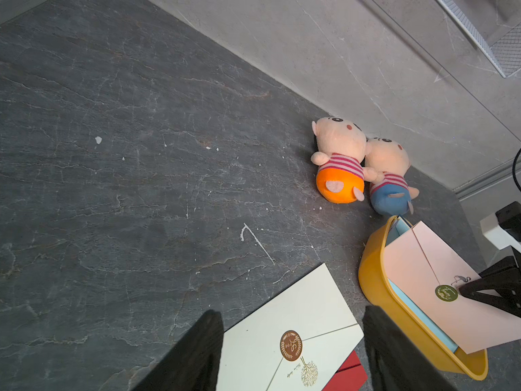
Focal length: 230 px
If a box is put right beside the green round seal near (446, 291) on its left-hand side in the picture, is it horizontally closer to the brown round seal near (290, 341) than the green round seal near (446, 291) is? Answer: Yes
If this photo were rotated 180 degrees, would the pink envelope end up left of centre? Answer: Yes
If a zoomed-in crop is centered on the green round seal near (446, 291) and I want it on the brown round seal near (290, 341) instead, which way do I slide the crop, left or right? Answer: Left
